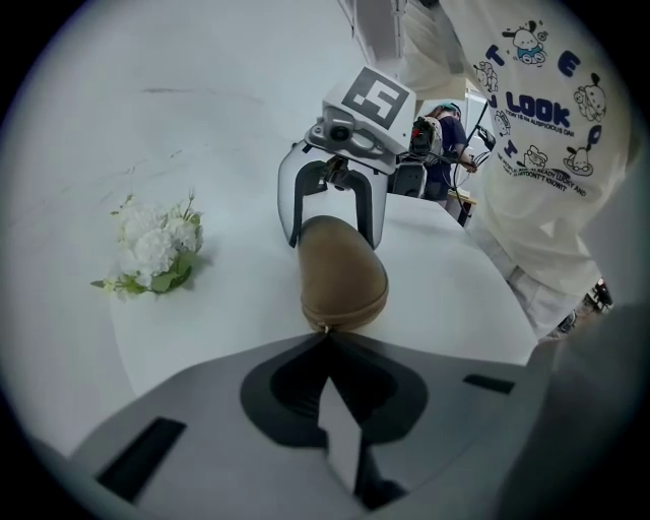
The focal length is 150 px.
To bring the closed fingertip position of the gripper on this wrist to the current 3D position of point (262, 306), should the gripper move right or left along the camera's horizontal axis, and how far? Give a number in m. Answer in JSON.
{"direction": "left", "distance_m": 0.075}

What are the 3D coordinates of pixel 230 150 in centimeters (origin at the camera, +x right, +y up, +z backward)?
(-23.9, 27.2, -29.5)

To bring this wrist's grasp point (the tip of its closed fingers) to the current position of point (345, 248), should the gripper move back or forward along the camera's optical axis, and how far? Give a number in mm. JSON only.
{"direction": "forward", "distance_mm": 22}

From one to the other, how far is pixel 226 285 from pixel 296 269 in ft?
0.296

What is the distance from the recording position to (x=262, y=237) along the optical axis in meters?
0.269

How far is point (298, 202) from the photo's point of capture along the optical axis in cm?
14.6

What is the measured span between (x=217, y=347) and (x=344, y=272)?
0.427 ft

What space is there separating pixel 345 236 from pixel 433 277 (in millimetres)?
151

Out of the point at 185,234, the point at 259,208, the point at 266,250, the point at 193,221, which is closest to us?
the point at 185,234

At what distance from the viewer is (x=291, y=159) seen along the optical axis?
0.439ft

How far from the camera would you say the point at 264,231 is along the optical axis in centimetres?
28.9

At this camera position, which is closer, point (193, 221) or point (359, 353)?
point (359, 353)

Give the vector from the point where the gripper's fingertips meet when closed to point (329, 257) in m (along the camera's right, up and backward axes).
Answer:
(-0.005, 0.056, -0.019)

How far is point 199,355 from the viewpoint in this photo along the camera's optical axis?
97 mm

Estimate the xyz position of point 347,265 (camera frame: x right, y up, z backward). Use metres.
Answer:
(0.018, -0.005, -0.126)

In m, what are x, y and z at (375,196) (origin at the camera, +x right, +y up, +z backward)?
(0.053, 0.069, -0.154)

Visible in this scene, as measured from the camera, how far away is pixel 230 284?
170mm

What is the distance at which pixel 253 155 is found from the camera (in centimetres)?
36.3

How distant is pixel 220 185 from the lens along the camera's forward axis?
30.7 cm

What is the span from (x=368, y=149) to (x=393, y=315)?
0.171 m

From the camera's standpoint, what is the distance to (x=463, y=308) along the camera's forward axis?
5.65 inches

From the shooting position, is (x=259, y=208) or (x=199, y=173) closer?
(x=199, y=173)

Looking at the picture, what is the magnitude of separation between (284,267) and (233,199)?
0.960 feet

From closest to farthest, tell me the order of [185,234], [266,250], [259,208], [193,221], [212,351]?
1. [212,351]
2. [185,234]
3. [193,221]
4. [266,250]
5. [259,208]

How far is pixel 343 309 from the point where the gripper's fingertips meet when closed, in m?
0.017

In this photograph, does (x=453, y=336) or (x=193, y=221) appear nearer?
(x=453, y=336)

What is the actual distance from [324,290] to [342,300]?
0.016 m
